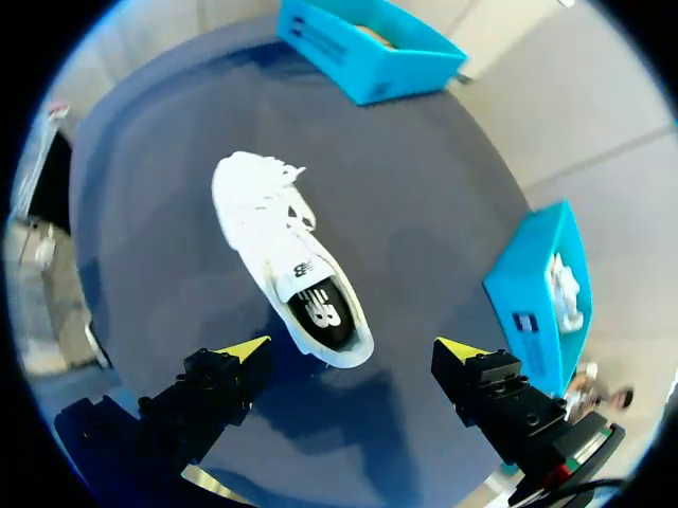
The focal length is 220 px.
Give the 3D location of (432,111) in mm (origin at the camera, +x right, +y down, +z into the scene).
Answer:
(182, -344, 408)

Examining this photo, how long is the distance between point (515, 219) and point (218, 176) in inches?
23.91

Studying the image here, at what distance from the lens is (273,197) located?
0.702 feet

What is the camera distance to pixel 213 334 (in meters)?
0.245

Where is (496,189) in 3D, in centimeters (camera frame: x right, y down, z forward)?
(33.8, -16.7, 43.2)

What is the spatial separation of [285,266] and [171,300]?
0.206m

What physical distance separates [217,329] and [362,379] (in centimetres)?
21.7

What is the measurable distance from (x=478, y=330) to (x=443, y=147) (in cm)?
37.6

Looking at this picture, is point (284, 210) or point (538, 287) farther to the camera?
point (538, 287)

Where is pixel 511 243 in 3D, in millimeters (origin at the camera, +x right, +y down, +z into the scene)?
(353, -37, 410)

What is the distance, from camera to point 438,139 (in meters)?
0.397

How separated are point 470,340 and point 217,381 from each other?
16.31 inches

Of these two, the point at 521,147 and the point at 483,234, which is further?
the point at 521,147

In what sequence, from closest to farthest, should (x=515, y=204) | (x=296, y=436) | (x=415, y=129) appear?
(x=296, y=436) → (x=415, y=129) → (x=515, y=204)

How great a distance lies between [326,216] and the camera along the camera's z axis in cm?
30.9

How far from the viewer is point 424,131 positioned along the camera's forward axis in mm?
388

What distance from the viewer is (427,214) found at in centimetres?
35.9

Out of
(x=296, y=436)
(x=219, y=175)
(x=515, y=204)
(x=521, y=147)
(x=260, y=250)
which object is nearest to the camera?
(x=260, y=250)

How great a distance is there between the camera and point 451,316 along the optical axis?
0.350 metres

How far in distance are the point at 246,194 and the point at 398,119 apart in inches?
13.19

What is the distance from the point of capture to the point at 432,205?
1.197 ft

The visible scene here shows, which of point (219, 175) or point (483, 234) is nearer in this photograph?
point (219, 175)

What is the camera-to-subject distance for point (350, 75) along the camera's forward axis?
30.5 centimetres
